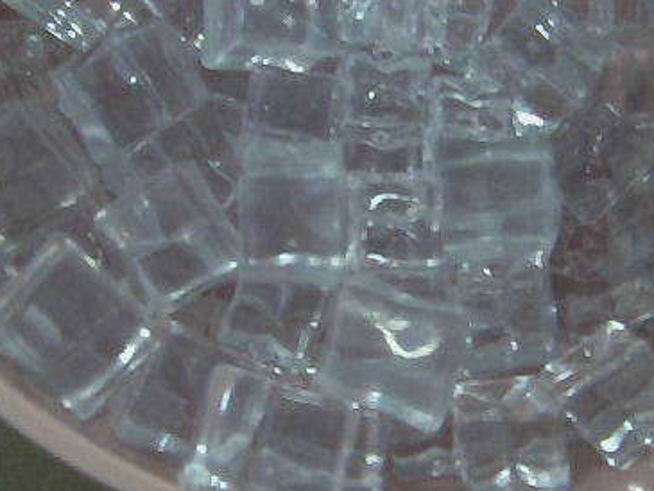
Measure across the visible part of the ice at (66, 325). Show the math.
Actual size ≈ 2.4 cm
Edge pixels: (15, 277), (121, 377)
Size in pixels = √((121 − 15)² + (377 − 277)²) = 146 px
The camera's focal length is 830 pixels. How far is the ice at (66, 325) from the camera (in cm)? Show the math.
Depth = focal length × actual size / size in pixels = 830 × 2.4 / 146 = 13.6 cm
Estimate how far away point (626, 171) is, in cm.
18.7
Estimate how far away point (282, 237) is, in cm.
16.1
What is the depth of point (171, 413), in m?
0.141
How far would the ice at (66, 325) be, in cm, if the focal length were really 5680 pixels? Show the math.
Depth = focal length × actual size / size in pixels = 5680 × 2.4 / 146 = 93.4 cm
